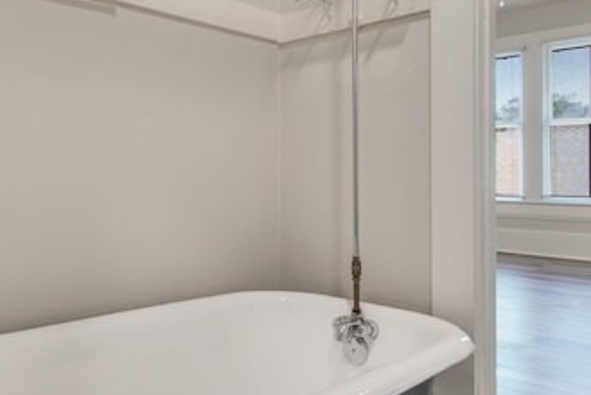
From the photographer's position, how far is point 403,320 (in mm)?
1367

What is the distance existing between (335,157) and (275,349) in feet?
2.13

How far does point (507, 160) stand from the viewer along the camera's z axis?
18.3ft

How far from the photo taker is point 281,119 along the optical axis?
6.37ft

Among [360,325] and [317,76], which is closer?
[360,325]

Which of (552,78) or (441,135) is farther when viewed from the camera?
(552,78)

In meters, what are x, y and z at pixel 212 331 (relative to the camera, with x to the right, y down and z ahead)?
(-0.23, 0.37, 1.45)

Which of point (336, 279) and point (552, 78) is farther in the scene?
point (552, 78)

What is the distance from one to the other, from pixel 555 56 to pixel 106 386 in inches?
210

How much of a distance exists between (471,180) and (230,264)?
81cm

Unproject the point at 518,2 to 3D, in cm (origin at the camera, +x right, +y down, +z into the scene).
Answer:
(210, -187, 530)

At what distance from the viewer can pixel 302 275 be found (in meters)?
1.90

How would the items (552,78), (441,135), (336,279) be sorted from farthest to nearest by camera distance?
(552,78)
(336,279)
(441,135)

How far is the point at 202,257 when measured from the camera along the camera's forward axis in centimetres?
171

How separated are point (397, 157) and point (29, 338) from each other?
3.57 feet

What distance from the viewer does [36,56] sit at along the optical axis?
1286 mm

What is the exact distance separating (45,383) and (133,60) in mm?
883

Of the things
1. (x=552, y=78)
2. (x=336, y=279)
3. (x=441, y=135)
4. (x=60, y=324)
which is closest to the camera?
(x=60, y=324)

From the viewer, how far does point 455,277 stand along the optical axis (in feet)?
4.87

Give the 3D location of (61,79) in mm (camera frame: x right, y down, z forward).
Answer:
(-607, -304, 1336)

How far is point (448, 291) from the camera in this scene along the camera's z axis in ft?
4.91

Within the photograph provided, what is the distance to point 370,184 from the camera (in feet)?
5.49

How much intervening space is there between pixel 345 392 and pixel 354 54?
1.01 meters
